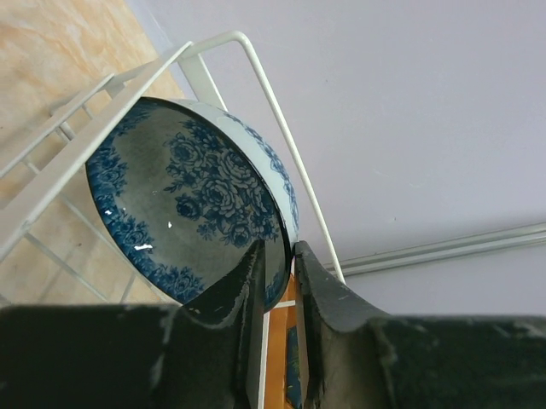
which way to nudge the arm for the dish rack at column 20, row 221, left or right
Left
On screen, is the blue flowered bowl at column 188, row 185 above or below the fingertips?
Above
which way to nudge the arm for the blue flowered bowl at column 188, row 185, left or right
Left
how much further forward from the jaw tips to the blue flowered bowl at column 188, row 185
43 mm
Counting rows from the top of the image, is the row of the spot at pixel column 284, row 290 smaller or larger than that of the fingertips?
Larger
